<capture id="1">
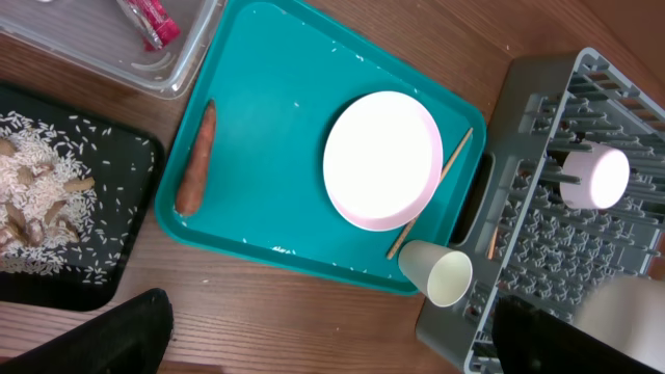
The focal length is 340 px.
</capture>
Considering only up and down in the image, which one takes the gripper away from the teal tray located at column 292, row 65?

down

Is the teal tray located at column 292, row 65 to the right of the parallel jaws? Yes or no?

no

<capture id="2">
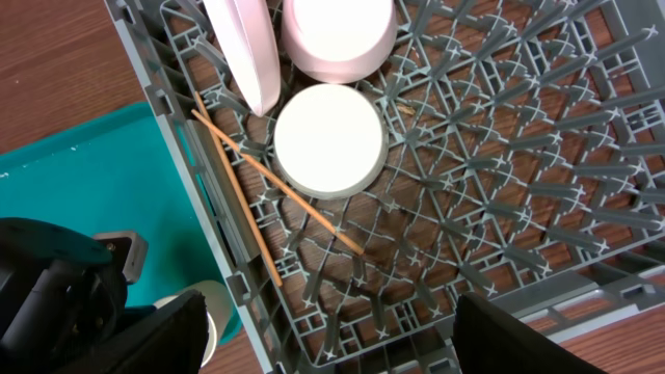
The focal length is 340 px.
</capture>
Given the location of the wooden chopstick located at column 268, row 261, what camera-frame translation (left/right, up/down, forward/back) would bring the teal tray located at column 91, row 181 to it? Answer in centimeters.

right: 22.6 cm, then down: 9.1 cm, then back: 3.2 cm

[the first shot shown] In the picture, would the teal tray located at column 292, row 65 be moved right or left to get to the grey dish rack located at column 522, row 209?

right

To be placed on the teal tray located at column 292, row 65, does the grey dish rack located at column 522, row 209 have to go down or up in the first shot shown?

up

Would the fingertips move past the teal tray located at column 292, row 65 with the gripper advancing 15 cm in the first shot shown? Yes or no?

no

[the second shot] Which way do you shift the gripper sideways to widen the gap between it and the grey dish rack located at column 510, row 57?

left

